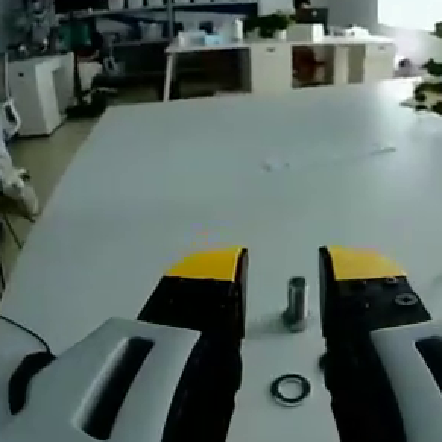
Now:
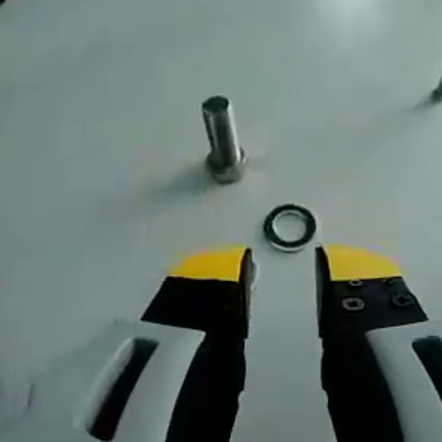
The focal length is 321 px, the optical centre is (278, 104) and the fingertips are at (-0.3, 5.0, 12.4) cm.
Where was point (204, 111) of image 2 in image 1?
[289, 286]
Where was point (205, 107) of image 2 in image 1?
[290, 283]
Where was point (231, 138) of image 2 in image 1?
[303, 304]
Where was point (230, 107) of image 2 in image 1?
[306, 284]
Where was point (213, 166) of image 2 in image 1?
[287, 319]
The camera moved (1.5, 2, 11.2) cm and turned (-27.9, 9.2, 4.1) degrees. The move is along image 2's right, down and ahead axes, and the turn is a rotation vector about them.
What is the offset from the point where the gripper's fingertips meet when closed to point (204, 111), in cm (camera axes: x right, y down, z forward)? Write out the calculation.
In image 1: (289, 286)
Lens distortion: too large to triangulate
Estimated depth ≈ 19.5 cm
Right of the camera = (x − centre x) × depth ÷ focal length = (204 − 278) × 19.5 ÷ 321 = -4.5 cm
Down from the camera = (y − centre y) × depth ÷ focal length = (111 − 104) × 19.5 ÷ 321 = 0.4 cm
From the fingertips = (right, down, depth) − fingertips = (-4.5, 0.4, 19.5) − (-0.3, 5.0, 12.4) = (-4.2, -4.6, 7.1) cm
Between the fingers? no
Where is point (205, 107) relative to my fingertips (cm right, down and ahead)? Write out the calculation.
In image 1: (290, 283)
Lens distortion: too large to triangulate
Estimated depth ≈ 19.7 cm
Right of the camera = (x − centre x) × depth ÷ focal length = (205 − 278) × 19.7 ÷ 321 = -4.5 cm
Down from the camera = (y − centre y) × depth ÷ focal length = (107 − 104) × 19.7 ÷ 321 = 0.2 cm
From the fingertips = (right, down, depth) − fingertips = (-4.5, 0.2, 19.7) − (-0.3, 5.0, 12.4) = (-4.2, -4.8, 7.3) cm
Between the fingers? no
